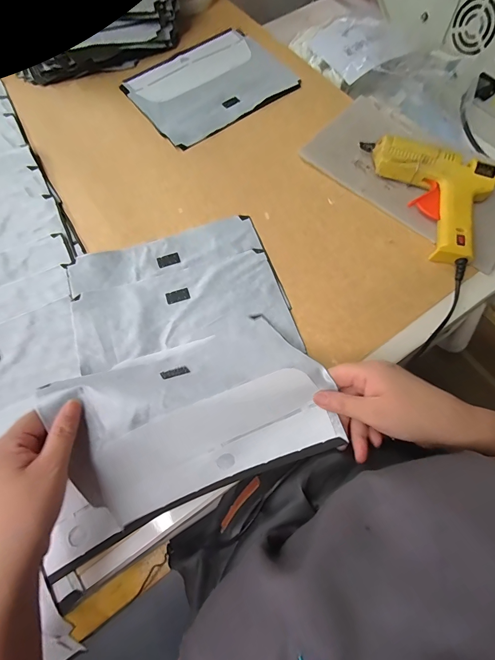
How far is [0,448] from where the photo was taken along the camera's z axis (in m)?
0.26

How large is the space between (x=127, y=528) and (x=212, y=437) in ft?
0.42

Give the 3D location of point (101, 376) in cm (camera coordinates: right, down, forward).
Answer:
(-15.7, 5.0, 35.9)

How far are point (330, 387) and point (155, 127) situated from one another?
1.597 ft

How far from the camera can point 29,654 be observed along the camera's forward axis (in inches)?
9.43

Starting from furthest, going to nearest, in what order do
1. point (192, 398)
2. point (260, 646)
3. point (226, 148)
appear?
point (226, 148) > point (192, 398) > point (260, 646)

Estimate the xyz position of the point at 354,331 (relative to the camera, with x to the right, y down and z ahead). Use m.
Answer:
(0.128, 0.001, 0.403)

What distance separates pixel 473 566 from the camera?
0.18 m

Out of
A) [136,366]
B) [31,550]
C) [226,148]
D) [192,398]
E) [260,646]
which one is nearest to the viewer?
[260,646]

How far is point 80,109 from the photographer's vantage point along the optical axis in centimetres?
55.1

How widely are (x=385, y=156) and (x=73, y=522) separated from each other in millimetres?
570

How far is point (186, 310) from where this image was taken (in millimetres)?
420

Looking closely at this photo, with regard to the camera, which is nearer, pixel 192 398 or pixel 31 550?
pixel 31 550

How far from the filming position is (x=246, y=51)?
1.944 feet

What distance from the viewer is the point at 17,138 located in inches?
20.76

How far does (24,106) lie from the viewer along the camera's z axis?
0.56 metres

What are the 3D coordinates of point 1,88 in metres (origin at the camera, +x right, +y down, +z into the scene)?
(-0.425, -0.419, 0.581)

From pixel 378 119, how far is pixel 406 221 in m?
0.20

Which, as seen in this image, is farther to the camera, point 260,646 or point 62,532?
point 62,532

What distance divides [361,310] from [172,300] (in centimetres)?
23.7

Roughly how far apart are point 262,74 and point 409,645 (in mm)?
714

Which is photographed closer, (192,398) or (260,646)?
(260,646)

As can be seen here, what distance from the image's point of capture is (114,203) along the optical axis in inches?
18.93
